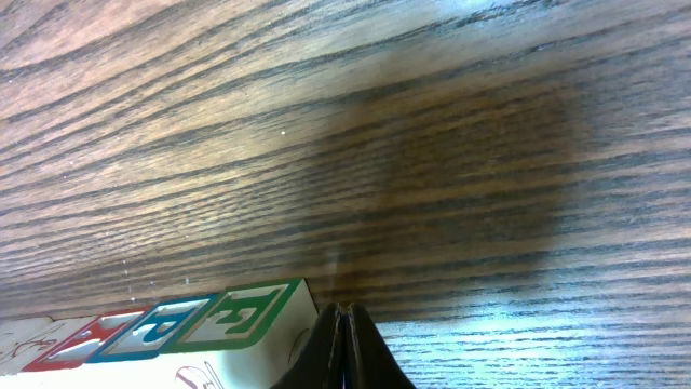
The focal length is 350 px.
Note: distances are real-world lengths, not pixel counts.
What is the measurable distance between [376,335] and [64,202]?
117mm

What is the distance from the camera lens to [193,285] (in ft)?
0.378

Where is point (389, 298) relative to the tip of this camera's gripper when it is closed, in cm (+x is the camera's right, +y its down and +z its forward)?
(1.3, -0.6, 0.2)

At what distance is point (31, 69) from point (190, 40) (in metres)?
0.059

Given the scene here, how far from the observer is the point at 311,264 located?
100 mm

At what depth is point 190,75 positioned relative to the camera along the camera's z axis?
93 millimetres

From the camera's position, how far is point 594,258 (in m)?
0.079

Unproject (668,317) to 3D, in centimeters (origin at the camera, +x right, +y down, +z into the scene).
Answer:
(7.4, 2.8, 7.8)

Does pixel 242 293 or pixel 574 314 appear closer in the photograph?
pixel 574 314

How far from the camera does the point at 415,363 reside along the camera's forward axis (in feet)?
0.331

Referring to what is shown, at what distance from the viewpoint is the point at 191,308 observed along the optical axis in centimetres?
10.8

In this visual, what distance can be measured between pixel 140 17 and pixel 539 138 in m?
0.103

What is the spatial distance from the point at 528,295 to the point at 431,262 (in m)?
0.025

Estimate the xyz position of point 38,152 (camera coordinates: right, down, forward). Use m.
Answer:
(-0.102, -0.013, 0.117)

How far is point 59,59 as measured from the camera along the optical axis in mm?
103

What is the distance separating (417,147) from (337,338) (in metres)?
0.046

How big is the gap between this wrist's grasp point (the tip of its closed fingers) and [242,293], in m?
0.032

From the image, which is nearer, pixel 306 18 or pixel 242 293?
pixel 306 18

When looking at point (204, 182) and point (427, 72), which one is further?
point (204, 182)

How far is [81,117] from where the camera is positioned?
0.351 ft

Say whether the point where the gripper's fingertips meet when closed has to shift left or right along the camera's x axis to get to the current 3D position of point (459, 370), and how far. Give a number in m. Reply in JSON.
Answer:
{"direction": "right", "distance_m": 0.033}

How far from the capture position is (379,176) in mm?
87

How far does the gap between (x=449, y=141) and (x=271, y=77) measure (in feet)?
0.151

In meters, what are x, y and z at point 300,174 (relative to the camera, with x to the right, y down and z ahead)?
(-0.011, -0.005, 0.093)

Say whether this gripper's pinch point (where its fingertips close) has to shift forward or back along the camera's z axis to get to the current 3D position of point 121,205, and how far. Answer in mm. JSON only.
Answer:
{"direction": "forward", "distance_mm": 19}
